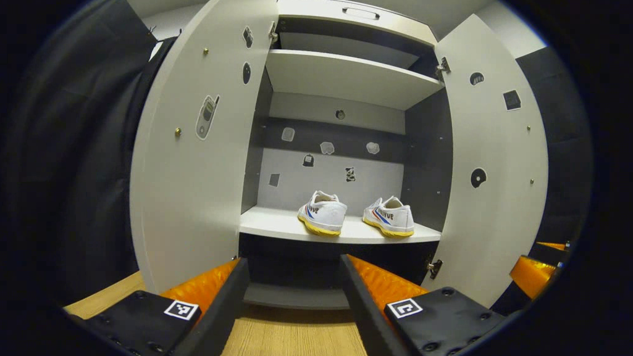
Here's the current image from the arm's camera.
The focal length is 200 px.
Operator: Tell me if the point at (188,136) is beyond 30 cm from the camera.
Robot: No
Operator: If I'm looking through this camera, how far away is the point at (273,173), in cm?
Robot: 61.1 cm
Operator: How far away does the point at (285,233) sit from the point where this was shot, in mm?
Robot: 359 mm
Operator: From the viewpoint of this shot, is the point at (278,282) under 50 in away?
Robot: Yes
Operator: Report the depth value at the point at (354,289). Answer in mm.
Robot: 105 mm
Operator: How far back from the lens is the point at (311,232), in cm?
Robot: 36.7 cm
